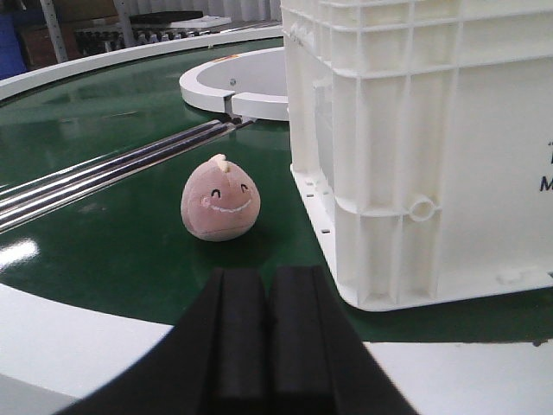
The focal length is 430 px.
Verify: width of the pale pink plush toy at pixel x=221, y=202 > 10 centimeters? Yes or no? no
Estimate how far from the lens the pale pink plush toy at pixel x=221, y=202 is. 391 millimeters or so.
